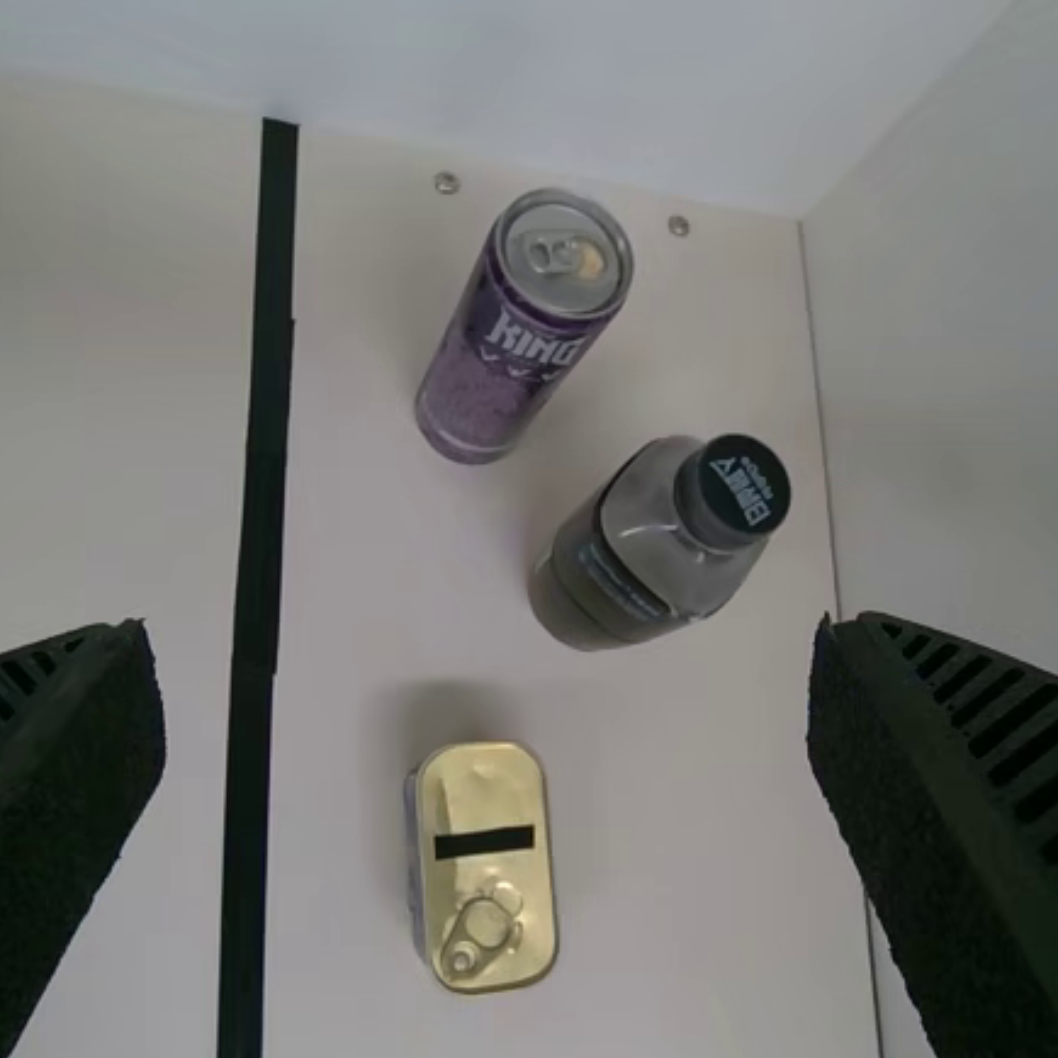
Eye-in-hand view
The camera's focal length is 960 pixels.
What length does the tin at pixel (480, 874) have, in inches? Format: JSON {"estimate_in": 3.9}
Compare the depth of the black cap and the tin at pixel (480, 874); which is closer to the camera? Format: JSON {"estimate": "black cap"}
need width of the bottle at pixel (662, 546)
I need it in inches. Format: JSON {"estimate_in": 2.5}
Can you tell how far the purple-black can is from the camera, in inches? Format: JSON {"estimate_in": 13.9}
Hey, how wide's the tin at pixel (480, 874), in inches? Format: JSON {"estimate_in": 2.3}
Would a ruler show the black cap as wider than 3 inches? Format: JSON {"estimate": false}
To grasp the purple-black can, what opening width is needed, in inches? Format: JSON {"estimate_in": 2.1}
